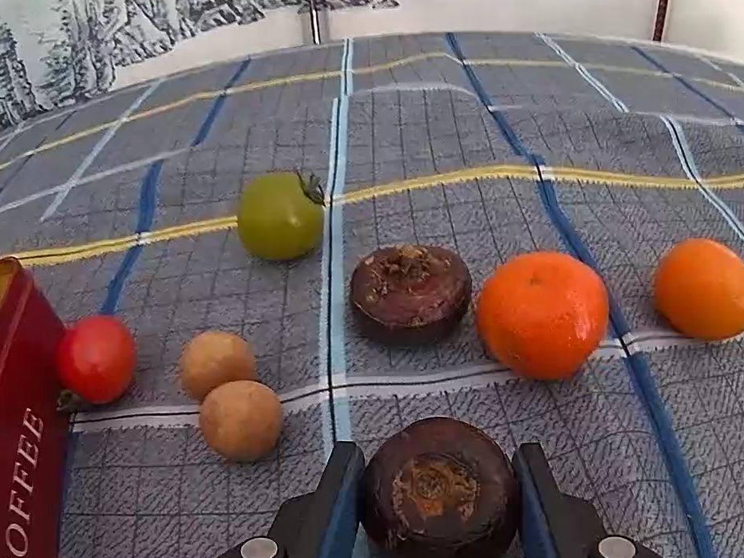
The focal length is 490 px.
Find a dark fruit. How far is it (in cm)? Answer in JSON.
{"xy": [440, 485], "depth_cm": 10.1}
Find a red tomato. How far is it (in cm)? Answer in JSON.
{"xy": [98, 348], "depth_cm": 13.7}
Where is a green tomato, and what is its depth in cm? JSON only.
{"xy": [280, 207], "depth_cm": 17.8}
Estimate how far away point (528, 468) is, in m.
0.102
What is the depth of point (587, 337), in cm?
13.8
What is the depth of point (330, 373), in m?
0.160
